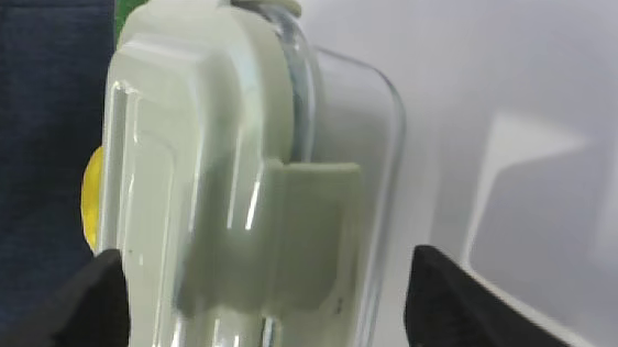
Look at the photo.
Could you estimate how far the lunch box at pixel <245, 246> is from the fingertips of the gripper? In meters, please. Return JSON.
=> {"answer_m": 0.016}
